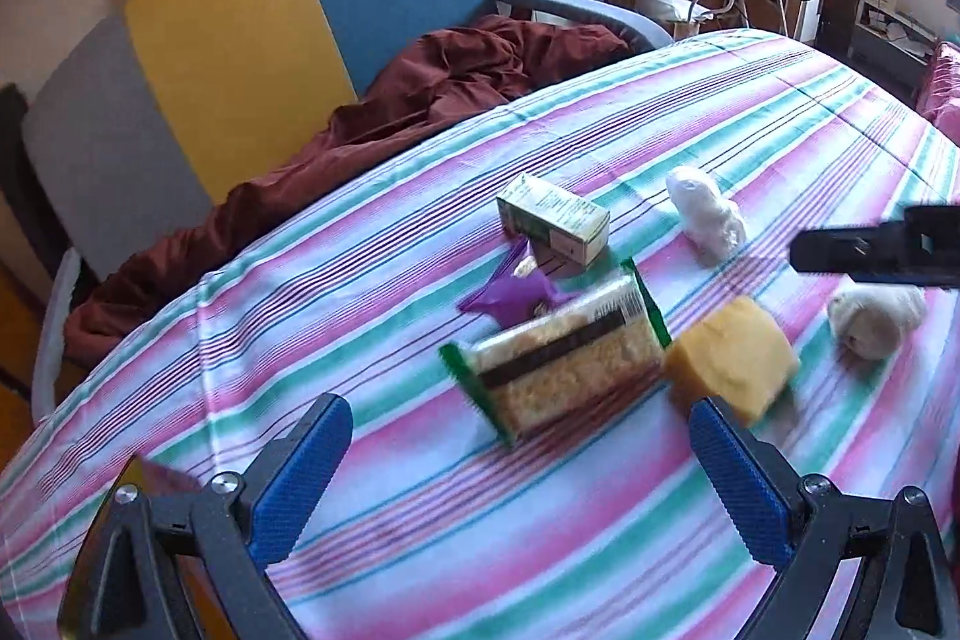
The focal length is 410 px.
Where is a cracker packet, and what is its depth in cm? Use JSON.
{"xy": [564, 359], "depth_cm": 19.0}
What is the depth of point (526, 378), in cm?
18.8
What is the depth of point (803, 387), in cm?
18.8
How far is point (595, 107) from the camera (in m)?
0.371
